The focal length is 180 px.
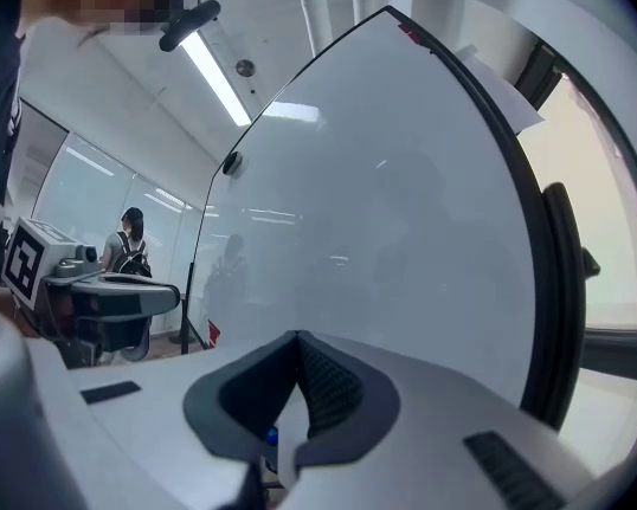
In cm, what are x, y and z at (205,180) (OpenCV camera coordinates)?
(-222.9, -148.4, 294.9)

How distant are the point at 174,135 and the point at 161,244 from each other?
1884mm

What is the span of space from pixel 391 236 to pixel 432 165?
0.280ft

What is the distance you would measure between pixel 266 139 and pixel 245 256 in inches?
14.33

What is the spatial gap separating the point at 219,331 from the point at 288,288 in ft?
1.105

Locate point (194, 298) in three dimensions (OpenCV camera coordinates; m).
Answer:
(-0.594, 0.222, 0.737)

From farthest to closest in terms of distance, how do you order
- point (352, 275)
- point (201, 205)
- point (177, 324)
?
1. point (201, 205)
2. point (177, 324)
3. point (352, 275)

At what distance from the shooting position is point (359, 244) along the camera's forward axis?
0.676ft

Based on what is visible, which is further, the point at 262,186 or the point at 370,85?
the point at 262,186

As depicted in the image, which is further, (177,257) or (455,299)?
(177,257)

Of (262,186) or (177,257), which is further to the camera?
(177,257)

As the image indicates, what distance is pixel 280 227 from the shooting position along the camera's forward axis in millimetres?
328

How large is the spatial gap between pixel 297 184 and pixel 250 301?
0.260 meters

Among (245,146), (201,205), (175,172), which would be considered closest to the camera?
(245,146)

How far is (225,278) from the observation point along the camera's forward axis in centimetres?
48.2

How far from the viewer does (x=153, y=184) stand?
6.542 ft

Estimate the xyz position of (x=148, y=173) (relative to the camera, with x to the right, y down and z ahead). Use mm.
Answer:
(-2536, -1221, 1829)

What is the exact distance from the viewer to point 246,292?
1.238 ft

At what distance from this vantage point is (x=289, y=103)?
410mm

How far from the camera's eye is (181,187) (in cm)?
248.0

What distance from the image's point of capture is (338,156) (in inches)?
9.87

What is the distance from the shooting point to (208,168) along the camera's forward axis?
295.7 centimetres

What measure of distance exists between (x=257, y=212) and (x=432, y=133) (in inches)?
14.67
